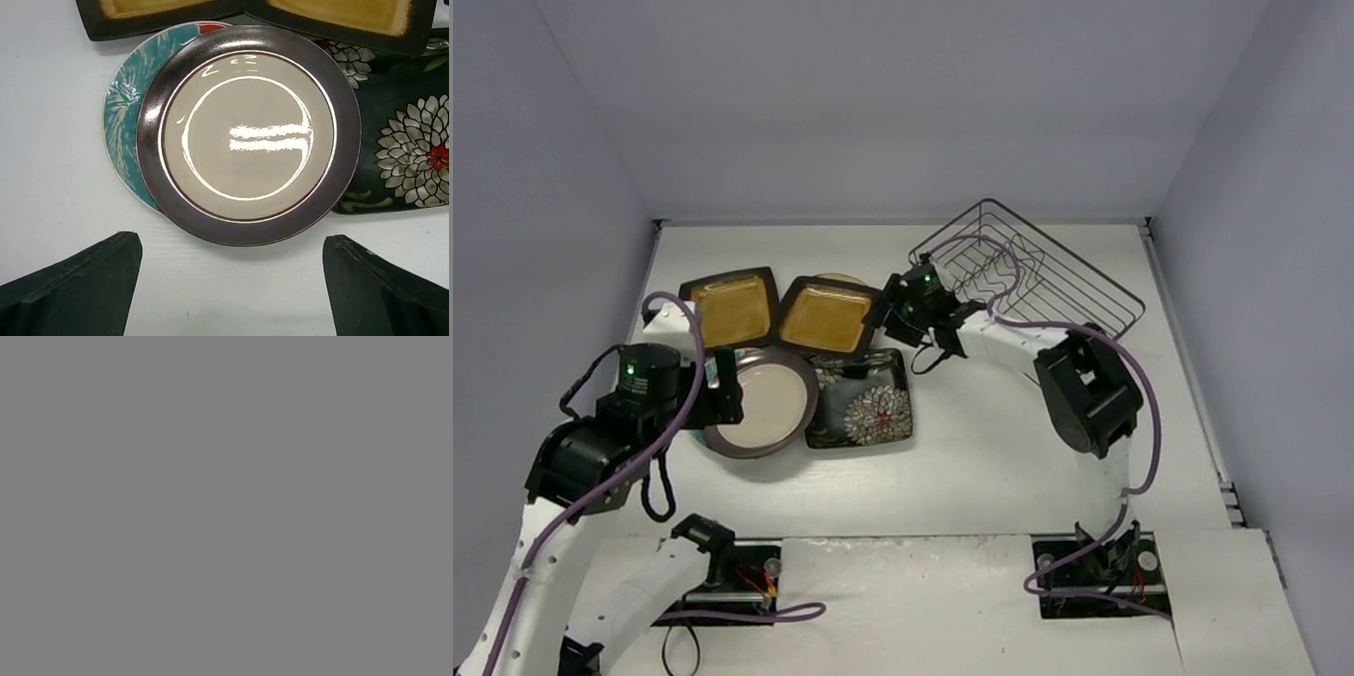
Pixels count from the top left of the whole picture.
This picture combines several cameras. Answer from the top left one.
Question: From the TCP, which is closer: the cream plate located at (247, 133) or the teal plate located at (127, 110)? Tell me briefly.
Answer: The cream plate is nearer.

